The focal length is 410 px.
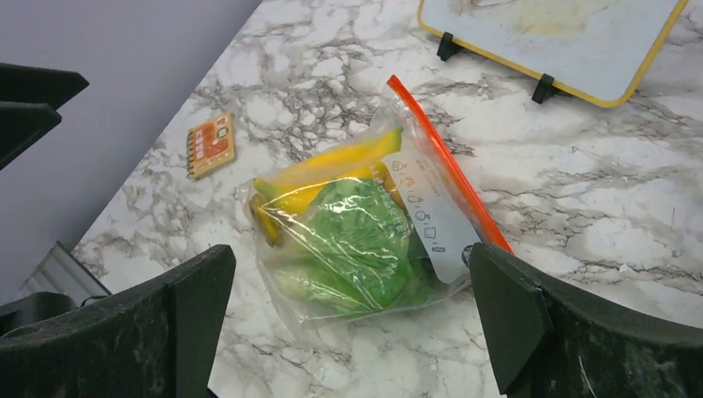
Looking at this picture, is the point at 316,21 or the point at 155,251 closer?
the point at 155,251

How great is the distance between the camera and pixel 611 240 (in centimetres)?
36.1

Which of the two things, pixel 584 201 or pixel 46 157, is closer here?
pixel 584 201

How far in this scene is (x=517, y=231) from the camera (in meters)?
0.401

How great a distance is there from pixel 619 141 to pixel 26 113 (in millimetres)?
490

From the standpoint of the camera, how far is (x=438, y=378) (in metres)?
0.371

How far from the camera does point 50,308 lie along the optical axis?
44.6cm

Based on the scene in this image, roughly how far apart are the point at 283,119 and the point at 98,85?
325mm

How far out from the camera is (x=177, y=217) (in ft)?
2.034

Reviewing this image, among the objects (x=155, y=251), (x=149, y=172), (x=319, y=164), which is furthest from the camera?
(x=149, y=172)

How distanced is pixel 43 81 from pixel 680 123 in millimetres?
567

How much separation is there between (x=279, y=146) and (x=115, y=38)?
13.70 inches

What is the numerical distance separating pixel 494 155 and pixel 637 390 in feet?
1.368

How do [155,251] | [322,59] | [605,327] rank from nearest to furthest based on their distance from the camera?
1. [605,327]
2. [155,251]
3. [322,59]

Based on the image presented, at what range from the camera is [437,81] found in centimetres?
53.4

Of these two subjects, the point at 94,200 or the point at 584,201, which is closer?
the point at 584,201

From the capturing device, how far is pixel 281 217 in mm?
407

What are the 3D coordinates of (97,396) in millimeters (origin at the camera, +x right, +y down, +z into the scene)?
(-46, 36, 75)

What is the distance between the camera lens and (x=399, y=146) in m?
0.387

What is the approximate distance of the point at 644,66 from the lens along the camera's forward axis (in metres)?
0.361

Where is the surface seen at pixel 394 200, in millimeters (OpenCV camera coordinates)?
(38, 2, 362)

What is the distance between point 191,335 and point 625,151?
1.415 feet

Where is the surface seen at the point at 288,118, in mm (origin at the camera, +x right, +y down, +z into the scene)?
(-95, -122, 620)
